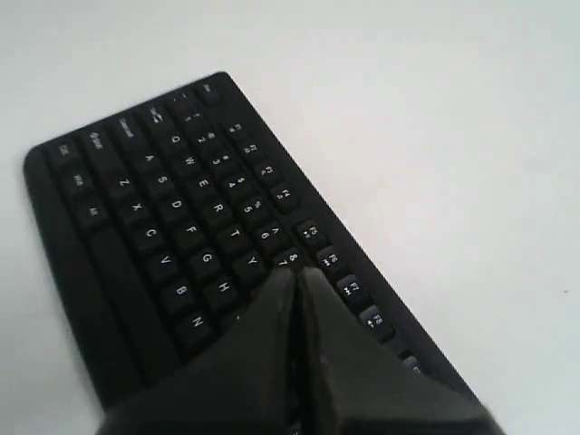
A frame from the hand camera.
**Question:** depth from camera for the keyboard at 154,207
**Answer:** Around 249 millimeters.

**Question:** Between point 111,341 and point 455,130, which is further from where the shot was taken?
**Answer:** Point 455,130.

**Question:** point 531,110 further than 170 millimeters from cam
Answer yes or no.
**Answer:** Yes.

